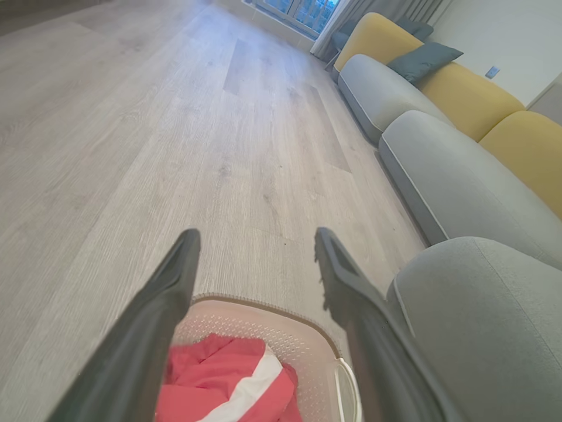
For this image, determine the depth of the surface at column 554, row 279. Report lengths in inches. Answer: about 24.9 inches
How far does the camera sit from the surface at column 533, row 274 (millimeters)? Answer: about 618 millimeters
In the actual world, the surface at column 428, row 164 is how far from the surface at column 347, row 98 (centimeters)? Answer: about 128.6 centimeters
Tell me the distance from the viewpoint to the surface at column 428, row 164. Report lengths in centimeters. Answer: about 141.6 centimeters
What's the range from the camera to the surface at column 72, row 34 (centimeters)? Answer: about 113.9 centimeters
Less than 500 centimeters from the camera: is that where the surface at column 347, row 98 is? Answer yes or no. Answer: yes
